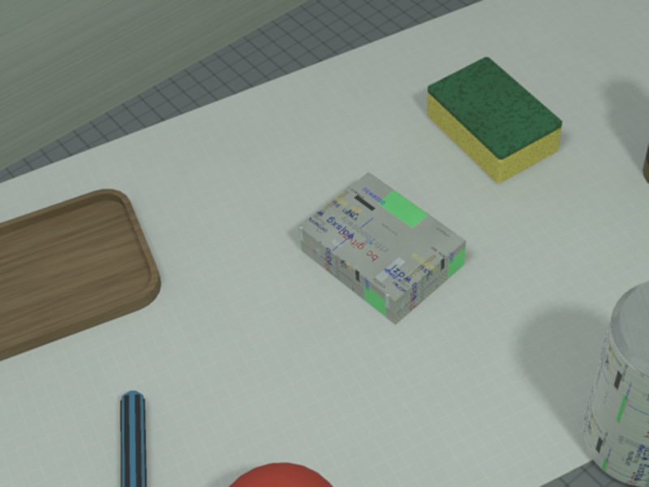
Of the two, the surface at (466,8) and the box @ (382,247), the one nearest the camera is the box @ (382,247).
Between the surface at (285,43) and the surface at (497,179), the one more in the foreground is the surface at (497,179).
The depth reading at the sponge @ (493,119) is 774 millimeters.
